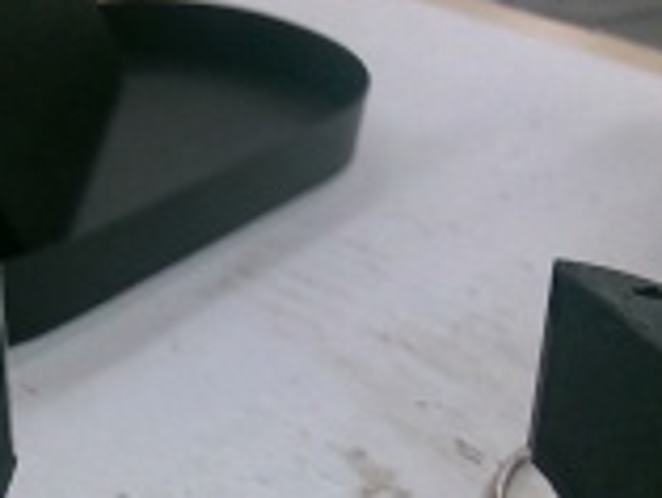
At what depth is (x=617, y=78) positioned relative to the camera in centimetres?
56.2

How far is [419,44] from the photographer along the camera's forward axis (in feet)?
1.85

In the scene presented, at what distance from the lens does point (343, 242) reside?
1.116 ft

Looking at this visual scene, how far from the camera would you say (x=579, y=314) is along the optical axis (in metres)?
0.11

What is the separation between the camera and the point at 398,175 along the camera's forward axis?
0.40 meters

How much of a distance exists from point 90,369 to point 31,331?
21 millimetres

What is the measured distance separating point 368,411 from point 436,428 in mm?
19

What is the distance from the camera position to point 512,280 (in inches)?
13.28

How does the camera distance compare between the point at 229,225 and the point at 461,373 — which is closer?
the point at 461,373

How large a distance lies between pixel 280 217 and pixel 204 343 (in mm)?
88

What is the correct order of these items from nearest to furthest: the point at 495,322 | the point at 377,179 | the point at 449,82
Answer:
the point at 495,322, the point at 377,179, the point at 449,82

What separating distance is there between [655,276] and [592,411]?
272 millimetres

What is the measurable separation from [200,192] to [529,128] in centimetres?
22.2

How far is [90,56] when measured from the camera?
1.259 ft

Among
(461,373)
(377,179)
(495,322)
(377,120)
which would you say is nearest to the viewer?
(461,373)

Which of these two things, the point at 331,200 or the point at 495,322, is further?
the point at 331,200

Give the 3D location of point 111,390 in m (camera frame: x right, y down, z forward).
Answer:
(-0.061, 0.039, 0.246)

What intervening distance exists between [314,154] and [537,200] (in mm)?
101

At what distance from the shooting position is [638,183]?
43.4 centimetres

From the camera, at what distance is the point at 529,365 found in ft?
0.96

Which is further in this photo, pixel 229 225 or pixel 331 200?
pixel 331 200

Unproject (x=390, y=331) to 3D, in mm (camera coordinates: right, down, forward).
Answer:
(18, 26, 296)

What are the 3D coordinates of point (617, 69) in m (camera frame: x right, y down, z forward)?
(0.164, -0.104, 0.573)
